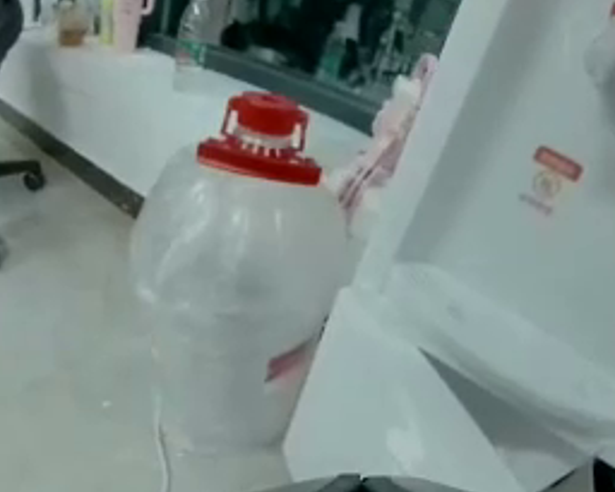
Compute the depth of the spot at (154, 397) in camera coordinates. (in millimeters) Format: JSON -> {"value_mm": 598}
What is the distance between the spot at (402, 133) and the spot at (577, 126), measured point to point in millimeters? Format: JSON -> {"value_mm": 405}
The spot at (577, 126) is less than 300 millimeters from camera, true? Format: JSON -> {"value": true}
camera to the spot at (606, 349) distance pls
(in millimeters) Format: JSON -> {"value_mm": 218}
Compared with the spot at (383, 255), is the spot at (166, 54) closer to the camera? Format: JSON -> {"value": false}
